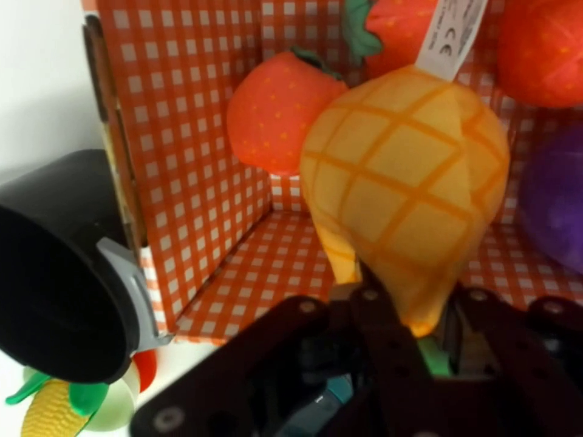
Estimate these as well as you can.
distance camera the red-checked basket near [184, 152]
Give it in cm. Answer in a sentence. The red-checked basket near [184, 152] sits about 17.8 centimeters away.
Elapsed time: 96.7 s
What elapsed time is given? 96.7 s
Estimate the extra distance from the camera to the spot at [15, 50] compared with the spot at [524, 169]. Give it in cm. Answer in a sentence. That's about 5.9 centimeters.
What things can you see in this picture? I can see a checked fabric-lined container, plush strawberries, a yellow-orange plush item with crossed lines, a purple round object, a black container, a toy corn cob and part of a dark gripper.
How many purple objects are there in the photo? There is one purple object.
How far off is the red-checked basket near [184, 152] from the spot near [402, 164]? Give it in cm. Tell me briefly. About 8.9 centimeters.
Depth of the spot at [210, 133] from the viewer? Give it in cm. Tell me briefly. Looks like 19.3 centimeters.
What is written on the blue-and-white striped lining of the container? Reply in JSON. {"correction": "The lining isn't blue-and-white striped; it has a red-orange and white checked pattern.", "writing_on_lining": null}
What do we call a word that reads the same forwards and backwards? A word that reads the same in both directions is called a palindrome.
